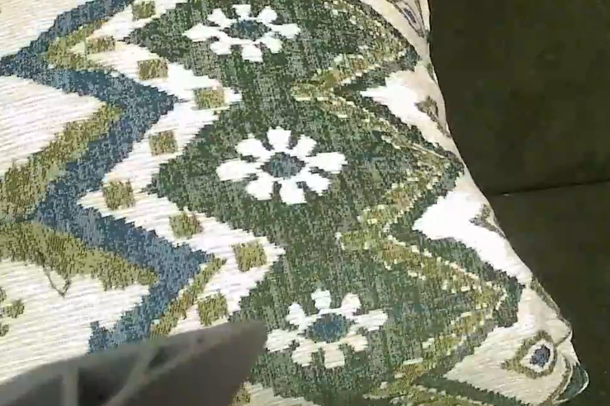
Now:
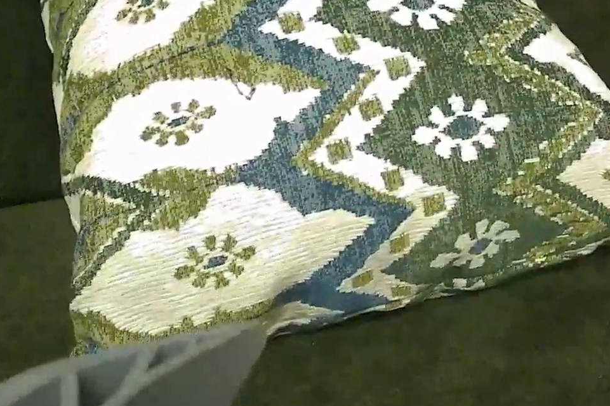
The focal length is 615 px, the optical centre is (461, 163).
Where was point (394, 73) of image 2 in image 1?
[245, 264]
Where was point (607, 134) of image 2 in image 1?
[510, 320]
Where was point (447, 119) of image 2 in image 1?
[309, 319]
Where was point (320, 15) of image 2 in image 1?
[156, 185]
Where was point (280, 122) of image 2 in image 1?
[97, 329]
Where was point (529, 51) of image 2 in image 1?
[420, 224]
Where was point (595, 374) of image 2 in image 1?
out of view
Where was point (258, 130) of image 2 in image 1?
[71, 339]
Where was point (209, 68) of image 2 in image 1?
[18, 249]
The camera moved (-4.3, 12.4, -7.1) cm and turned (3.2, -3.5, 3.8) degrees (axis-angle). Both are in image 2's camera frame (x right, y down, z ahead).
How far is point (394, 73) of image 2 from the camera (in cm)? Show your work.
Match in image 1: (245, 264)
Lens distortion: small
With the camera's turn undone = (245, 264) rotated by (-3.2, 3.5, -3.8) degrees = (292, 310)
Parallax in y = 310 - 73 = 237 px
Pixels from centre = 310 - 163 = 147 px
Depth = (focal length × move down - pixels from centre × move ahead) / parallax = (615 × 12.4 - 147 × (-7.1)) / 237 = (7626 - (-1043.7)) / 237 = 8669.7 / 237 = 36.6 cm
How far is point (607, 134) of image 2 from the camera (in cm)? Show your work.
Match in image 1: (510, 320)
Lens distortion: small
With the camera's turn undone = (510, 320) rotated by (-3.2, 3.5, -3.8) degrees = (561, 353)
Parallax in y = 353 - 134 = 219 px
Pixels from centre = 353 - 163 = 190 px
Depth = (focal length × move down - pixels from centre × move ahead) / parallax = (615 × 12.4 - 190 × (-7.1)) / 219 = (7626 - (-1349)) / 219 = 8975 / 219 = 41.0 cm
